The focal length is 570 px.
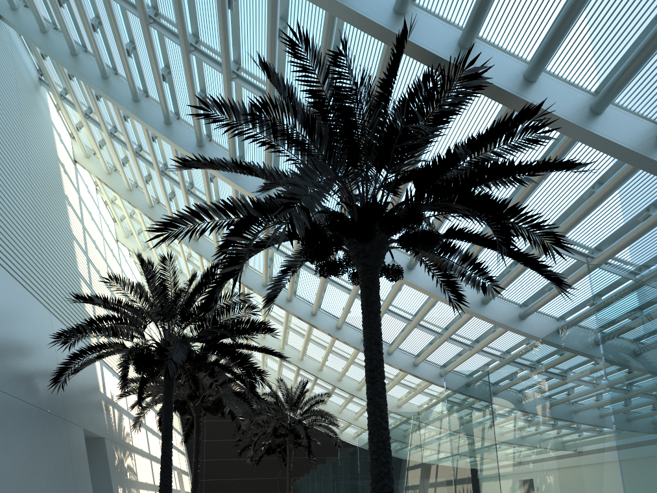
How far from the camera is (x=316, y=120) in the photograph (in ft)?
21.0

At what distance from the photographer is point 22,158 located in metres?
13.8

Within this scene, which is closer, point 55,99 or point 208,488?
point 55,99

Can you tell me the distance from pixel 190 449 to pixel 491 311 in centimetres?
2667

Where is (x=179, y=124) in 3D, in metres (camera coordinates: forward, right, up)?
(14.26, -3.56, 2.85)

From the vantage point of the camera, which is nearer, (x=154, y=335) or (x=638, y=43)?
(x=638, y=43)

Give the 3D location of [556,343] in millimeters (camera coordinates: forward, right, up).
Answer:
(4743, 1944, -817)

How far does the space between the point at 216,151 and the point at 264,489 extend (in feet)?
84.9

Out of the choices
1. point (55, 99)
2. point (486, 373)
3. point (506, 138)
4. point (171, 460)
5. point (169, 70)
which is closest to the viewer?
point (486, 373)

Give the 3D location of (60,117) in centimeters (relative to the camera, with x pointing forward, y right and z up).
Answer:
(1985, -887, 417)

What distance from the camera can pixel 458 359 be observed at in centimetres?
1688

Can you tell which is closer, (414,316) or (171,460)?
(171,460)

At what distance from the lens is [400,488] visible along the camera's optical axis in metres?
8.09

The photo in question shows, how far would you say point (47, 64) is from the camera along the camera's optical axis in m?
17.4

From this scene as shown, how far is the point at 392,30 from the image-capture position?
7977 mm

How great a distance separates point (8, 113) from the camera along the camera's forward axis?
1367 cm

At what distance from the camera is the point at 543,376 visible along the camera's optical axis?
16.1ft

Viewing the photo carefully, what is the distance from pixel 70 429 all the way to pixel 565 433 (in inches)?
428

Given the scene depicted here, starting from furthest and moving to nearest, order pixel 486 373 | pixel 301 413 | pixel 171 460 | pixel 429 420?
pixel 301 413
pixel 171 460
pixel 429 420
pixel 486 373

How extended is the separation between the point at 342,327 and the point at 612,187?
1143cm

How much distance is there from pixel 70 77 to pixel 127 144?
2.13 meters

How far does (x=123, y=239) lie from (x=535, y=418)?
2372cm

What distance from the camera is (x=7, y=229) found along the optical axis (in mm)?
11393
